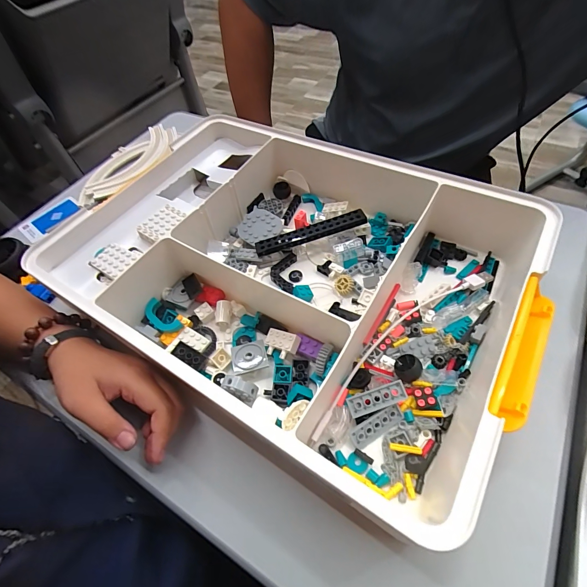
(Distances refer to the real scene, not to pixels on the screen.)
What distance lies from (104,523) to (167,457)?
6.8 cm

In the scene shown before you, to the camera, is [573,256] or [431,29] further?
[431,29]

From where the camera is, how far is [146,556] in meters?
0.225

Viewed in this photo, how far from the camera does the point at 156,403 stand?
26.2 cm

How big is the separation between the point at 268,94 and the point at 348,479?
86.4cm

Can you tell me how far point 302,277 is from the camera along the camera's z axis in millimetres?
368

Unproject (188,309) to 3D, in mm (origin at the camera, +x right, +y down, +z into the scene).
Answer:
(-112, 17, 354)

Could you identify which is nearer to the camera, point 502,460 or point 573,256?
point 502,460

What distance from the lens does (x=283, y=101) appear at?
1.976m

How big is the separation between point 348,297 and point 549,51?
50.6 cm

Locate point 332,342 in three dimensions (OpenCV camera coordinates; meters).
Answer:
(0.035, 0.043, 0.292)

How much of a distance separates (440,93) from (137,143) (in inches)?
20.56

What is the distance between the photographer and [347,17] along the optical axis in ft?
1.763

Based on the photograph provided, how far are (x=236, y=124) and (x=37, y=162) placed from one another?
0.908 meters

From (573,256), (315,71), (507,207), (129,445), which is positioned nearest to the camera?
(129,445)

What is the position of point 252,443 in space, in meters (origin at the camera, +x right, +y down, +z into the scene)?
(-0.035, 0.129, 0.285)

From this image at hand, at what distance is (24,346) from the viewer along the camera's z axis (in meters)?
0.293

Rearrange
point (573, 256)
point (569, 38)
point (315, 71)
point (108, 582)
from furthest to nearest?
point (315, 71)
point (569, 38)
point (573, 256)
point (108, 582)

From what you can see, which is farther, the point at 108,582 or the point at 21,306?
the point at 21,306

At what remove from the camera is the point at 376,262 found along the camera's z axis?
36.4cm

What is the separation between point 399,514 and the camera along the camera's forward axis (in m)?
0.182

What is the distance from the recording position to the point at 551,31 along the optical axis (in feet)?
1.553

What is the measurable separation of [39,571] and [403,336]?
28.8cm
